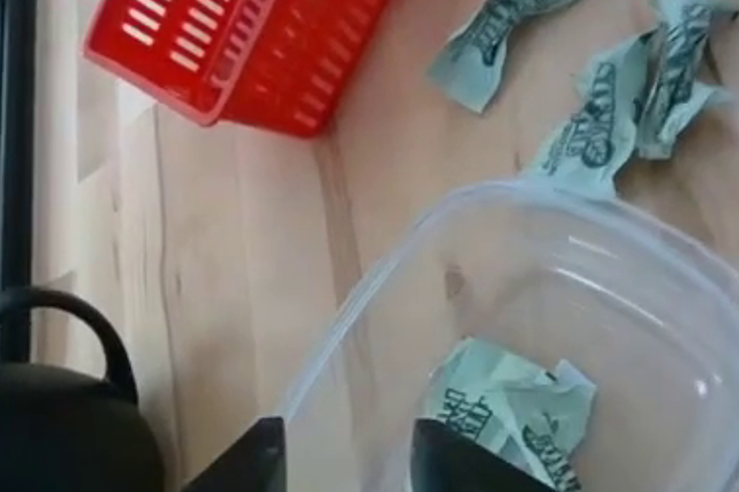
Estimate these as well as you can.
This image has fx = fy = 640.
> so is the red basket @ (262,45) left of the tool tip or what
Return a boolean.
true
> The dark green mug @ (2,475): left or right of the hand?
left
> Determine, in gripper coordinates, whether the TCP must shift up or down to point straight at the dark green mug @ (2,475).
down
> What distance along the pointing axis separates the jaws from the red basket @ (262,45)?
about 134 mm
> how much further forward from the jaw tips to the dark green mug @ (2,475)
about 93 mm
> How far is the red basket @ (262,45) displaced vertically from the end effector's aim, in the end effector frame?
up: 75 mm
